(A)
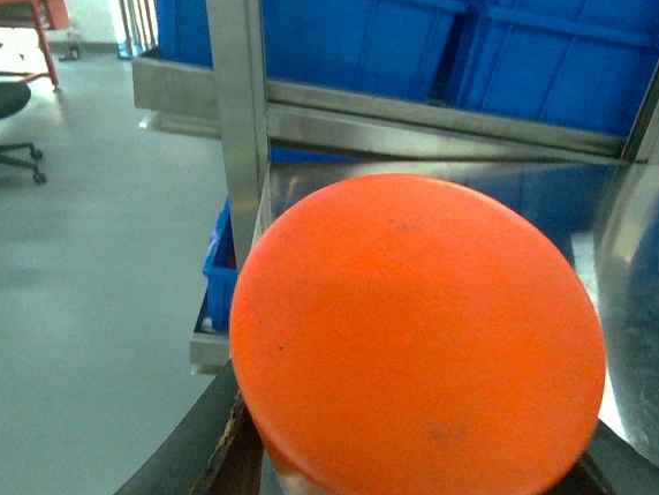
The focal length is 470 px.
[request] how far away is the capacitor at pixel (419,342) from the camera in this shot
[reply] approximately 6.1 cm
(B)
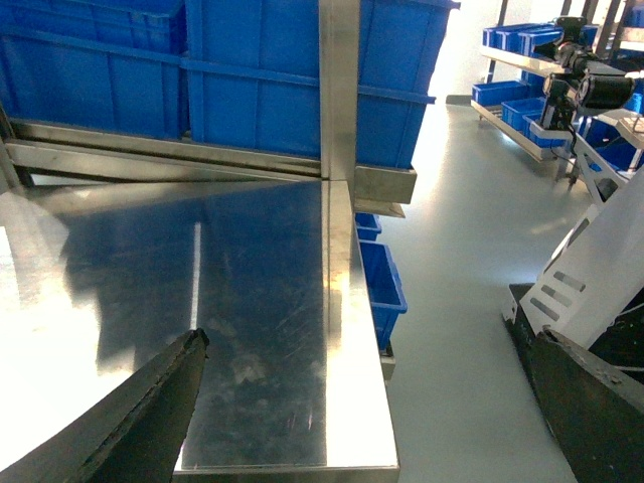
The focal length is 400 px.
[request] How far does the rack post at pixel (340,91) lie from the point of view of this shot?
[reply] approximately 67.6 cm
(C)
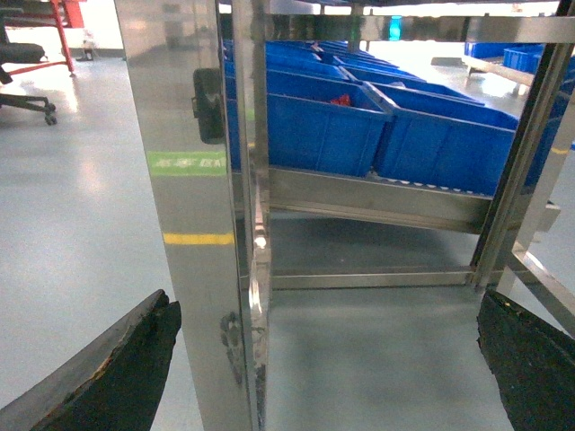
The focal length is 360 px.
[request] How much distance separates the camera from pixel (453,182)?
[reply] approximately 92.9 cm
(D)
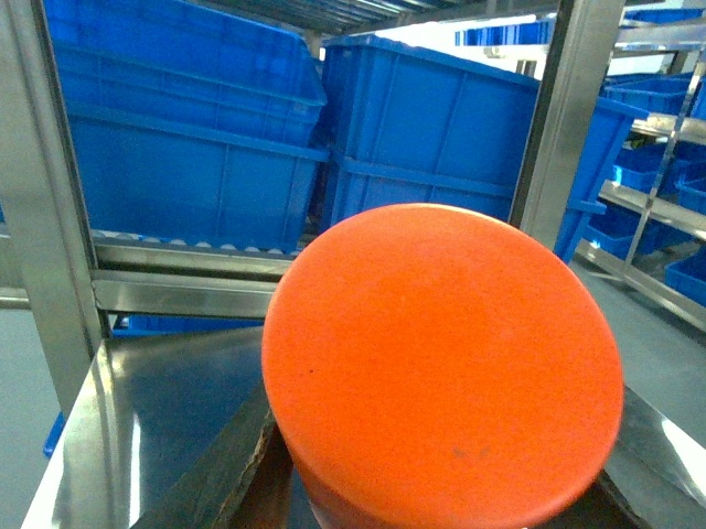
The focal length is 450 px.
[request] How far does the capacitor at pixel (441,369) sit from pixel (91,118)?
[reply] approximately 65.1 cm
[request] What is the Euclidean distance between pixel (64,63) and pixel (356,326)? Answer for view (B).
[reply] approximately 78.1 cm
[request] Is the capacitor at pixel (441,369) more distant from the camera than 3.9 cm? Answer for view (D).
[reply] yes
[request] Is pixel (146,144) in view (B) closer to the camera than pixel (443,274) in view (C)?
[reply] yes
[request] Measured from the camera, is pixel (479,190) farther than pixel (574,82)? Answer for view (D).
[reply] yes
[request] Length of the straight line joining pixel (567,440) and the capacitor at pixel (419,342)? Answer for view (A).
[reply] approximately 2.3 cm
